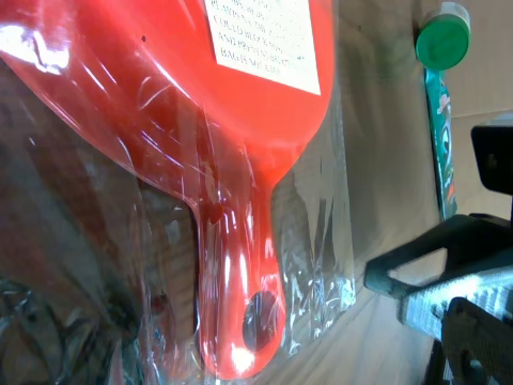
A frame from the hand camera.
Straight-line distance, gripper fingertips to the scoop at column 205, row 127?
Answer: The gap between the jaw tips and the scoop at column 205, row 127 is about 65 millimeters.
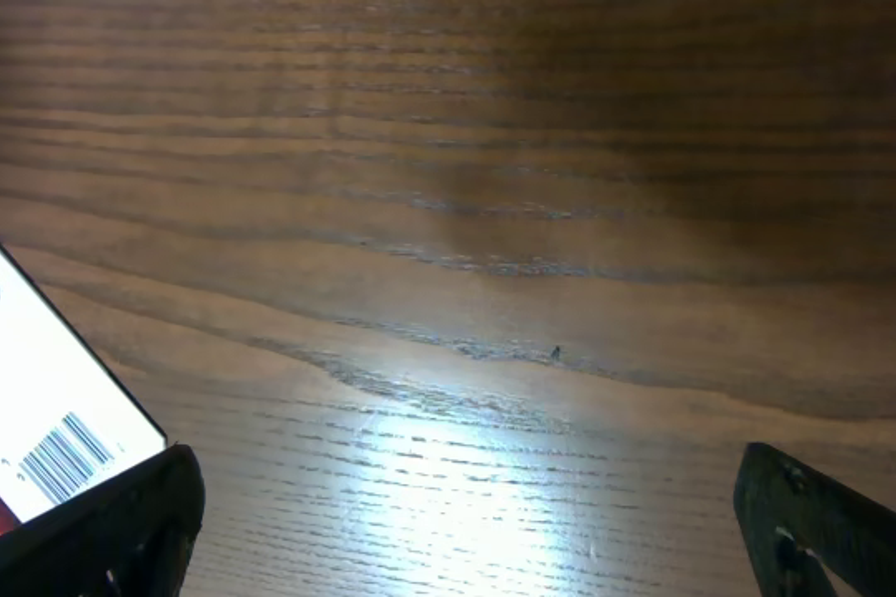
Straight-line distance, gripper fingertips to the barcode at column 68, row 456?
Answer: The gap between the jaw tips and the barcode at column 68, row 456 is about 177 millimeters.
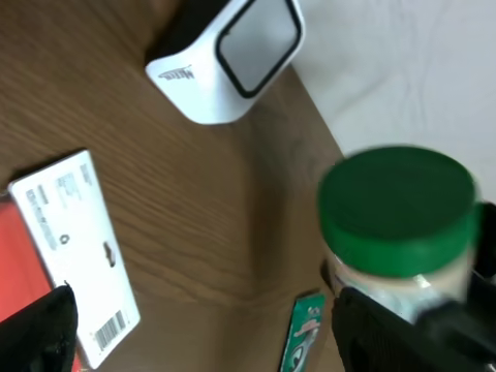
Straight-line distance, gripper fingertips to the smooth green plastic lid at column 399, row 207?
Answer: The gap between the jaw tips and the smooth green plastic lid at column 399, row 207 is about 102 millimeters.
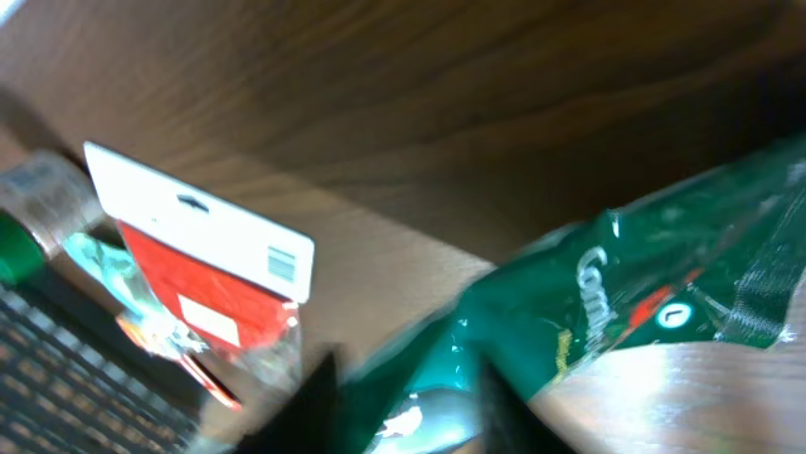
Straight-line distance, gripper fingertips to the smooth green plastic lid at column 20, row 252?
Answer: The gap between the jaw tips and the smooth green plastic lid at column 20, row 252 is about 337 millimeters.
